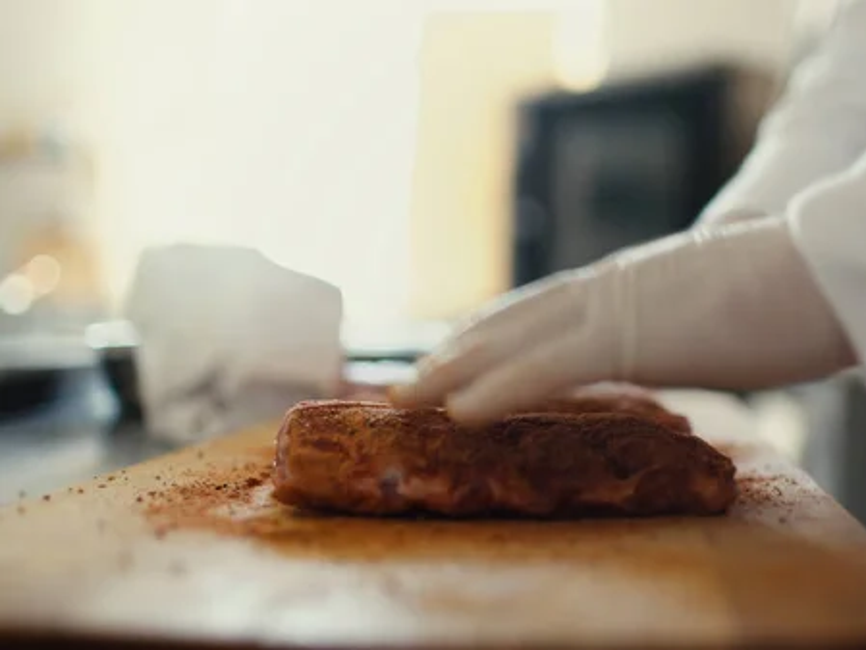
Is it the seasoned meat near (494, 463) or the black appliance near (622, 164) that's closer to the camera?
The closer one is the seasoned meat.
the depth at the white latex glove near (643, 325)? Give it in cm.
Roughly 73.5 centimeters from the viewpoint.
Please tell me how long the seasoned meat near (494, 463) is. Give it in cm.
That's around 20.6 centimeters.
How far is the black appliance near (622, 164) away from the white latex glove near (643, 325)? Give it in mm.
Roughly 2161 millimeters.
